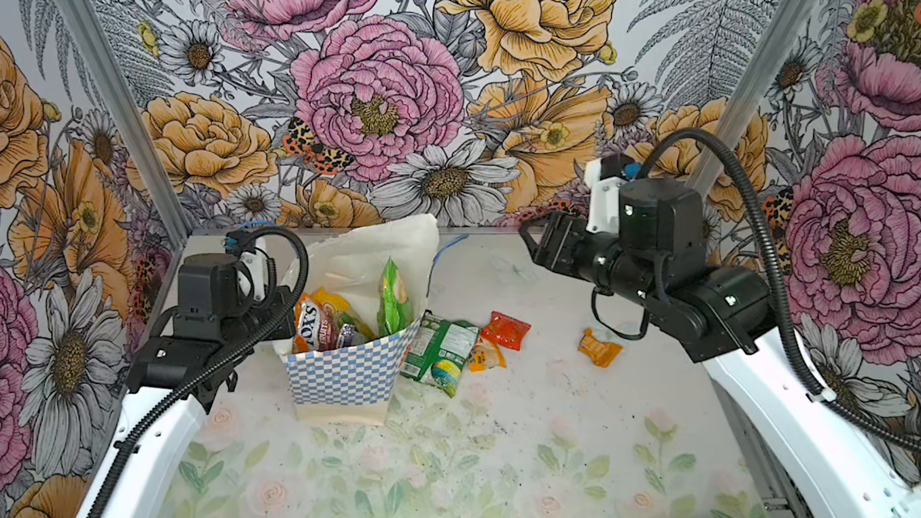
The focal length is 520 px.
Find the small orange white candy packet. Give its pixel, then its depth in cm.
(486, 354), 100.0 cm
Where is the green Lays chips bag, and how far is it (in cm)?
(393, 314), 84.4 cm
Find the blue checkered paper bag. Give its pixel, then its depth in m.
(355, 384), 0.781 m
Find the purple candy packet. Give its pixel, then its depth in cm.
(348, 336), 85.7 cm
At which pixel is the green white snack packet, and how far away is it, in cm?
(438, 351), 98.6 cm
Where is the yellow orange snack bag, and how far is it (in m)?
(329, 305), 0.964 m
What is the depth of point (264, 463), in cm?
87.9
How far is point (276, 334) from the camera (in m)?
0.669
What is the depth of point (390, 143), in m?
1.083
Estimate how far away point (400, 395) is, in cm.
96.1
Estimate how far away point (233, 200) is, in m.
1.198
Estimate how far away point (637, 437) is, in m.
0.942
